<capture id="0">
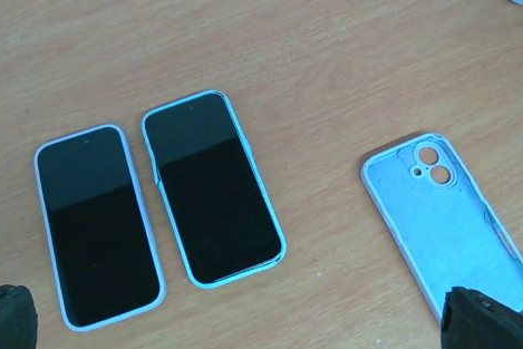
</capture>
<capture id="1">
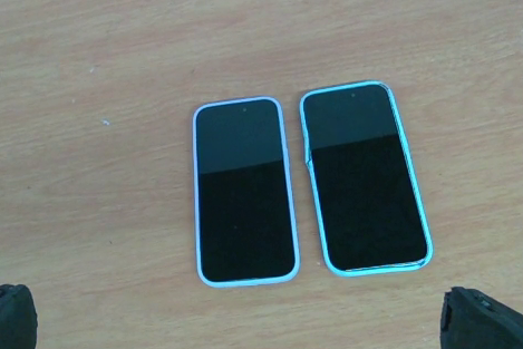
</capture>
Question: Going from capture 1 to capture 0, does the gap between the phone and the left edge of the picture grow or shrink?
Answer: Shrink.

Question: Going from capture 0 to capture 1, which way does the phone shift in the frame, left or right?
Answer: Right.

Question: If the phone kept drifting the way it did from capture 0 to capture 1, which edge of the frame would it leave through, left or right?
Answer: Right.

